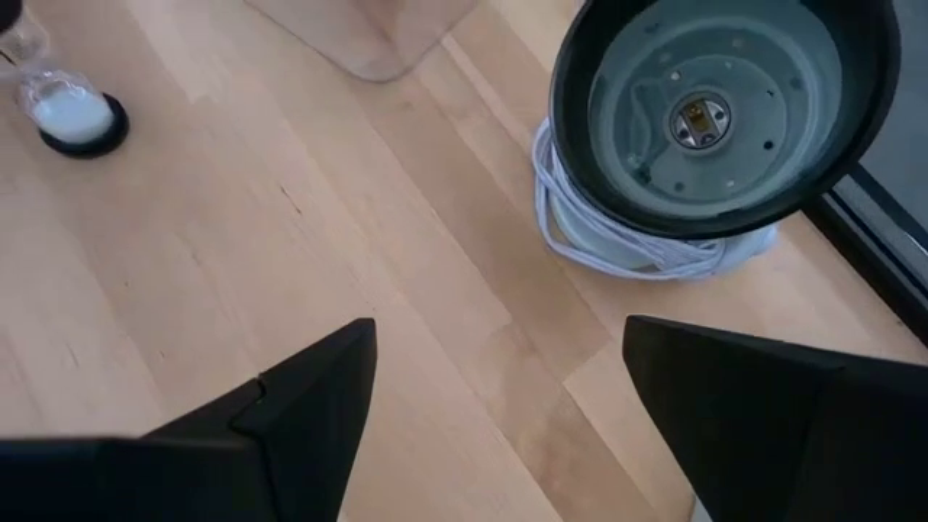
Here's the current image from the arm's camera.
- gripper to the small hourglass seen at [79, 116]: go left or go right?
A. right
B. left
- B. left
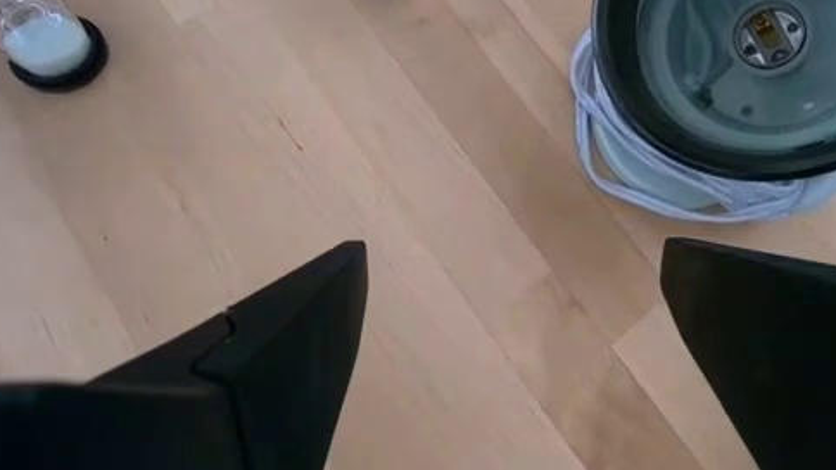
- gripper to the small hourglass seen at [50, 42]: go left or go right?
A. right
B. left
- B. left
